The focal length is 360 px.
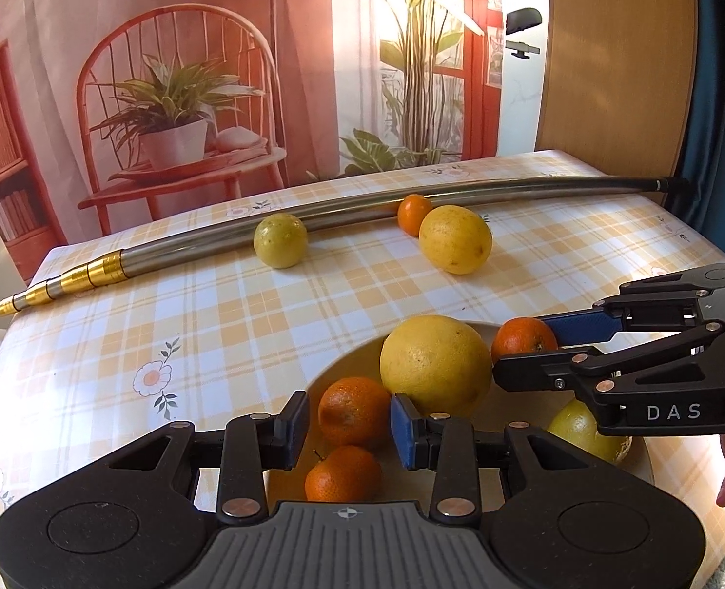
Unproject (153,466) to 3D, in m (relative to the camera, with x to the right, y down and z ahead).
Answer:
(-0.051, 0.042, 0.072)

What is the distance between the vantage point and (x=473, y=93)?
66.8 cm

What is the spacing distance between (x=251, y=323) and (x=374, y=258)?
11.6 centimetres

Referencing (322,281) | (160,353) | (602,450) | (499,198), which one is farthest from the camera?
(499,198)

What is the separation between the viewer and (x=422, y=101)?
66.0cm

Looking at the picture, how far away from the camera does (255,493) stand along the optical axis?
6.1 cm

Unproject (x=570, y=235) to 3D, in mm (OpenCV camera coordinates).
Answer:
(217, -64, 333)

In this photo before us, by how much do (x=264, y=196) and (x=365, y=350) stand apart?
29.5cm

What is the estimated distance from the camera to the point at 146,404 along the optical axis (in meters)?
0.191

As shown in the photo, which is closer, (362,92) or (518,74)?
(362,92)

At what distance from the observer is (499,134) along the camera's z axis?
745mm

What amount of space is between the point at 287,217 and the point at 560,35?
629 millimetres

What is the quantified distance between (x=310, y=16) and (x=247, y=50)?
12.7 cm

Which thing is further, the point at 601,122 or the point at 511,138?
the point at 511,138

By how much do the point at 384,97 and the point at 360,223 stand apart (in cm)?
43.7

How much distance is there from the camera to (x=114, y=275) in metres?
0.279

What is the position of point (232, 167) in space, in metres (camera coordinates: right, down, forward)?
(-0.248, -0.247, 0.647)

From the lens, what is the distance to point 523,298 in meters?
0.261

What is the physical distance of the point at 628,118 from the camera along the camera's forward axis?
47.2 centimetres

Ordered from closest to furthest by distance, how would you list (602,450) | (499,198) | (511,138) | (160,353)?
(602,450) → (160,353) → (499,198) → (511,138)

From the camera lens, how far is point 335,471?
0.124 m

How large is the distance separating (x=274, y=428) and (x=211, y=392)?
0.124 metres

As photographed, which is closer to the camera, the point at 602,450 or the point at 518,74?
the point at 602,450
